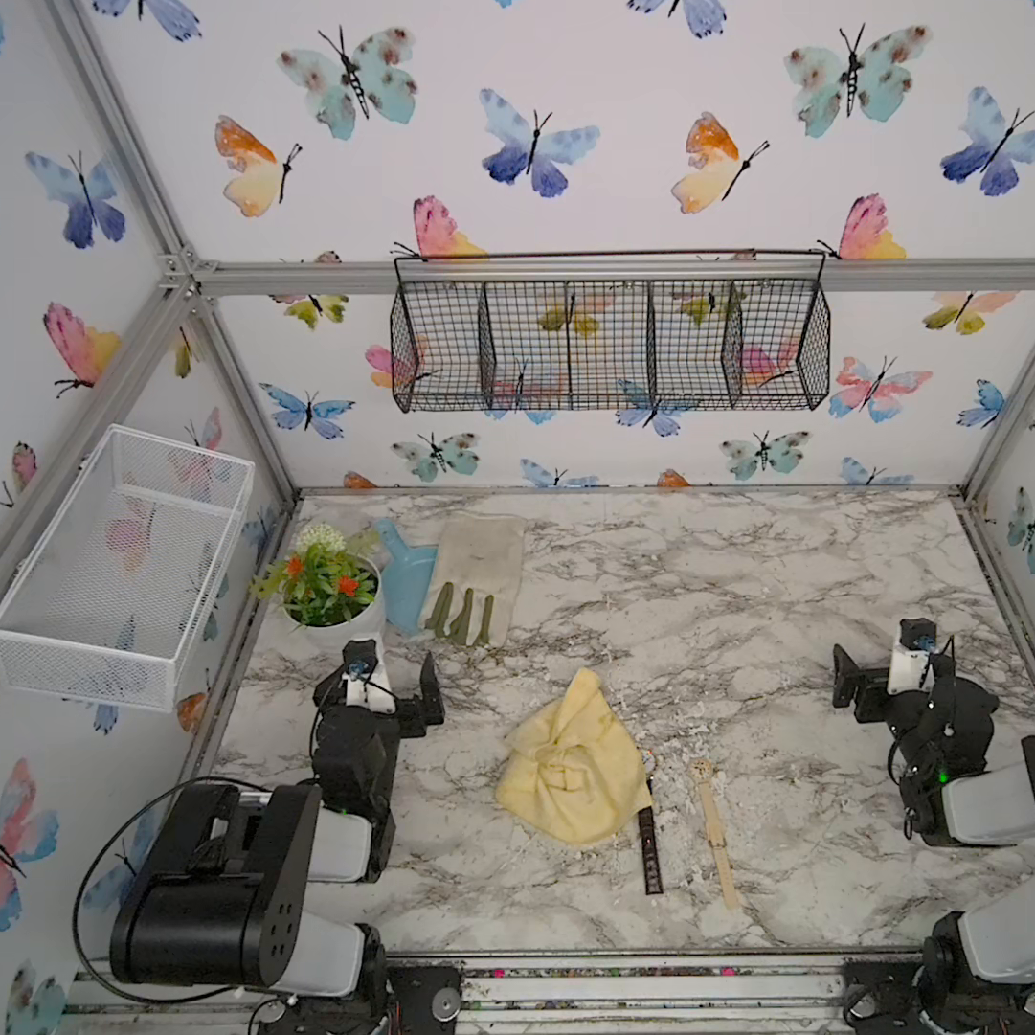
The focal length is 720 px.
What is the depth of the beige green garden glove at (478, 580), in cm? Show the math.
Real size ≈ 11.9 cm
Opposite edges: (439, 575), (517, 585)
Size in the image = √((517 - 439)² + (585 - 575)²) = 79 px
Depth = focal length · real size / size in the image = 720 · 11.9 / 79 = 108.5 cm
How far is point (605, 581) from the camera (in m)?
1.115
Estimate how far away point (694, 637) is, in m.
1.051
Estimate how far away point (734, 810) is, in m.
0.889
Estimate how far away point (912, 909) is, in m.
0.821
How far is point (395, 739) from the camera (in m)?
0.796
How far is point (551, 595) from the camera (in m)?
1.096
